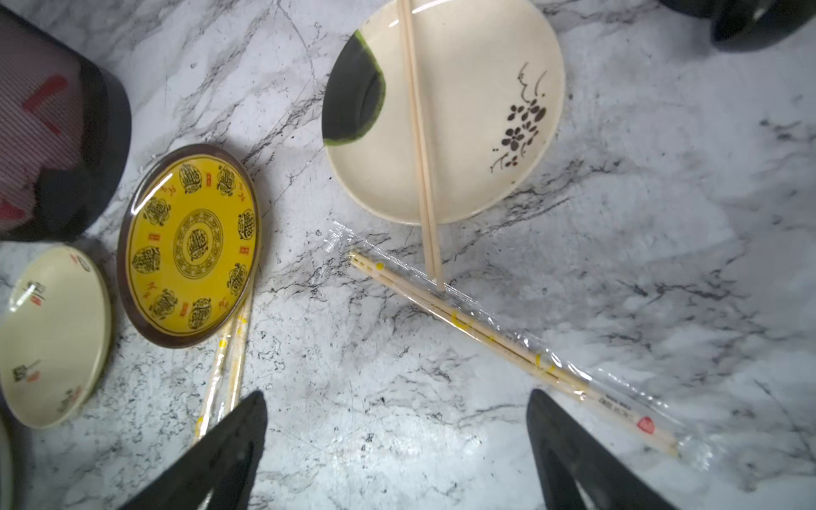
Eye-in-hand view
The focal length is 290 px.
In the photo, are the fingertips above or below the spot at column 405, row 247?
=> below
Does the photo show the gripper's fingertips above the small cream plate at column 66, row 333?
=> no
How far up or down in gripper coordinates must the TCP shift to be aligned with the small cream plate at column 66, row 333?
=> 10.7 centimeters down
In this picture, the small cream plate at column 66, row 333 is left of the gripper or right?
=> left
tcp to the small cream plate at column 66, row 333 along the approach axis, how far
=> 14.8 centimeters
